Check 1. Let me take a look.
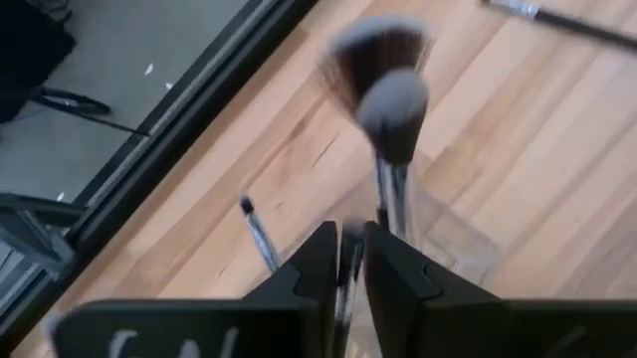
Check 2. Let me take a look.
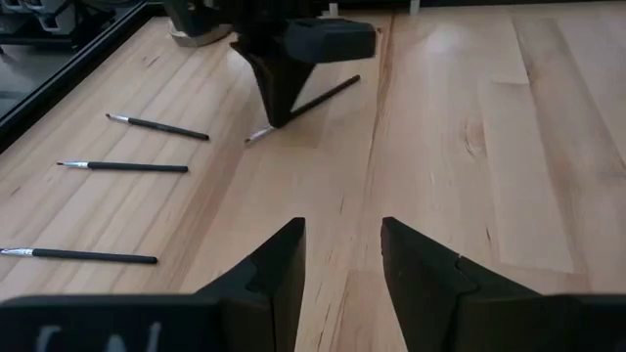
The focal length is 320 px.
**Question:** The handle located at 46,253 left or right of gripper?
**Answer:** Left.

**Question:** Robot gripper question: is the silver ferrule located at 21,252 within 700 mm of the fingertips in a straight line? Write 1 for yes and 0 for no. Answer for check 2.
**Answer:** 1

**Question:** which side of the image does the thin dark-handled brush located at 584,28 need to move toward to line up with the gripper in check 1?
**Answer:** Left.

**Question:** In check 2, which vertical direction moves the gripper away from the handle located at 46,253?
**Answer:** Up.

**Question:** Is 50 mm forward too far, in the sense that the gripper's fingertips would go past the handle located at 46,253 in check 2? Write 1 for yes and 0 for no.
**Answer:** 0

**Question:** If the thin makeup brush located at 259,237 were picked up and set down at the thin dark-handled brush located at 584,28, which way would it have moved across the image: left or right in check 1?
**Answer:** Right.

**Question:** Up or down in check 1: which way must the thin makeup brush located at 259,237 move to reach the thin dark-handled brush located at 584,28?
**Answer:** Up.

